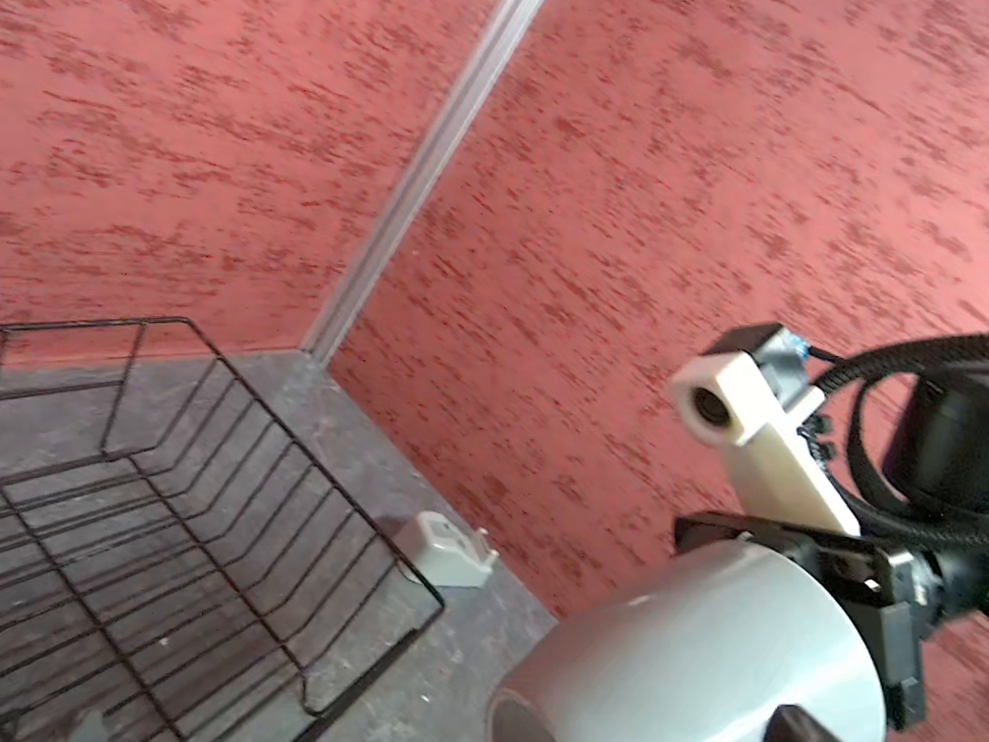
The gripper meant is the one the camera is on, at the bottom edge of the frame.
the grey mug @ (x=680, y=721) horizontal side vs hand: Right
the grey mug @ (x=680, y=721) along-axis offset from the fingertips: 2.3 inches
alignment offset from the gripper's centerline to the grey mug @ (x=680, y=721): 2.7 inches right and 2.9 inches down
